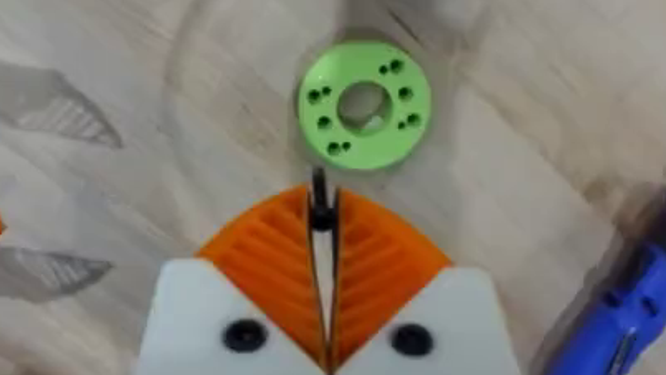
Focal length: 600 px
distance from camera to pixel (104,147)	425 millimeters.
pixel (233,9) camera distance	397 millimeters.
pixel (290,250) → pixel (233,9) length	269 millimeters.
